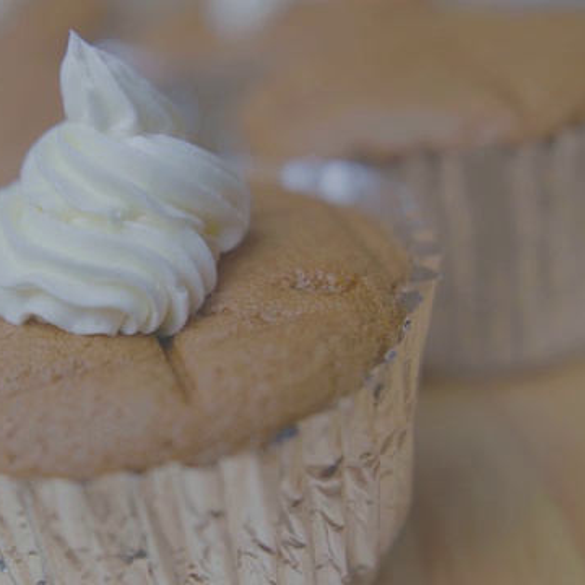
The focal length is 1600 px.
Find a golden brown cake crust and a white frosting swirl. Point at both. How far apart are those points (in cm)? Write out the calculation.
Golden brown cake crust: pixel (143, 385), depth: about 18.5 cm
White frosting swirl: pixel (108, 213), depth: about 19.9 cm
Gap in the image plane: about 2.1 cm
Depth gap = 19.9 - 18.5 = 1.4 cm
Straight-line distance = sqrt(gap in the image plane^2 + depth gap^2) = sqrt(2.1^2 + 1.4^2) = 2.5 cm
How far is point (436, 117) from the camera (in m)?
0.25
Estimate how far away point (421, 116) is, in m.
0.25
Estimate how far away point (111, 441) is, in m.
0.18
